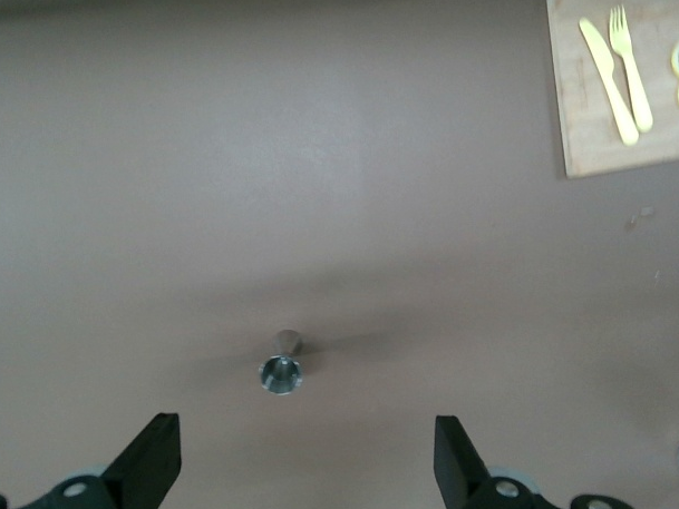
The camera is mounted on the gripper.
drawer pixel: can't see any drawer
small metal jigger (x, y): 280,371
